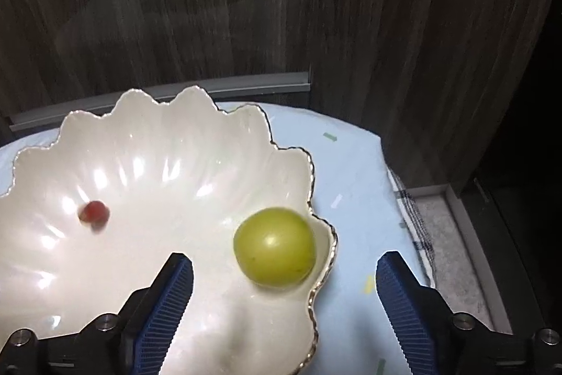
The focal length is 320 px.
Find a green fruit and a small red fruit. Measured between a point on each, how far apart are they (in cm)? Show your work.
Green fruit: pixel (274, 246), depth ≈ 17.4 cm
Small red fruit: pixel (94, 212), depth ≈ 24.3 cm
Difference across the image ≈ 15.9 cm
Depth difference = 24.3 - 17.4 = 6.9 cm
Total distance = √(difference across the image² + depth difference²) = √(15.9² + 6.9²) = 17.3 cm
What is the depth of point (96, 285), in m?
0.213
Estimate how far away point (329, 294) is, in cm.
21.5
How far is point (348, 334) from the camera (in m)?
0.196
